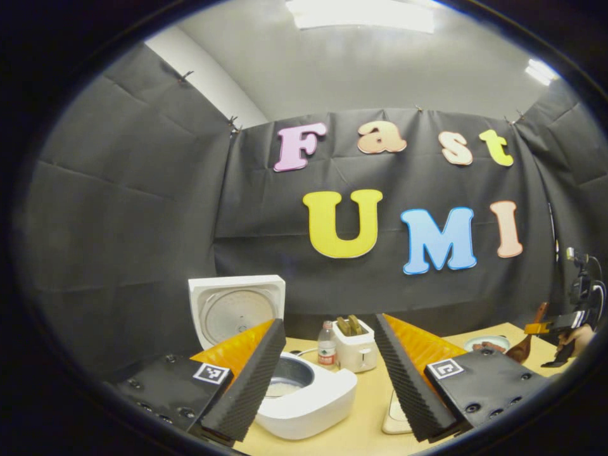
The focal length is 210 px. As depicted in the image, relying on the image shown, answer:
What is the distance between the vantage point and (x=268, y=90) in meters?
2.155

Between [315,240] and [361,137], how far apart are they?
0.670 meters

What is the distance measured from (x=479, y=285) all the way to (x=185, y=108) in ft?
5.760

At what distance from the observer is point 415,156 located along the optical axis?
32.48 inches

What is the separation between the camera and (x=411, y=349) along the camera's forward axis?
0.082 m

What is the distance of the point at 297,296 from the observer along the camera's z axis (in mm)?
866

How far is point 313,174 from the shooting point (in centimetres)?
98.2

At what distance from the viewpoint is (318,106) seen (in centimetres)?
232.1

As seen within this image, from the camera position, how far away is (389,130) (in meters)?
0.907

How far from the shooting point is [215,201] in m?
1.118

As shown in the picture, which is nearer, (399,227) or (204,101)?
(399,227)

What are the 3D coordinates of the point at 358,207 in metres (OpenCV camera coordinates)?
(0.239, -0.104, 0.868)

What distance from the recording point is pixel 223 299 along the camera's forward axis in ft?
1.396

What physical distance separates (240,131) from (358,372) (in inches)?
67.19

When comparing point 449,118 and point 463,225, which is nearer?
point 463,225

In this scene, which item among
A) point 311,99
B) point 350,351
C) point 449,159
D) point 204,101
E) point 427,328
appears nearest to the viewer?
point 350,351

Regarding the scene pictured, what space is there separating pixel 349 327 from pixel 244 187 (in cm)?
96.3

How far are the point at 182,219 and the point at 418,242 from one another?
1.085 meters

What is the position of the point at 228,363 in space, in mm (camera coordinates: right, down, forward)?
(-43, 81, 80)

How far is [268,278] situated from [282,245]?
1.445 feet

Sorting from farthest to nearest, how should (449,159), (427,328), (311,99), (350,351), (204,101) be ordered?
(311,99) > (204,101) > (449,159) > (427,328) > (350,351)

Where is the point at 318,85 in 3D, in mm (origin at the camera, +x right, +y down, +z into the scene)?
(112, -2050, 1964)

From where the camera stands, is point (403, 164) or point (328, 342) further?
point (403, 164)
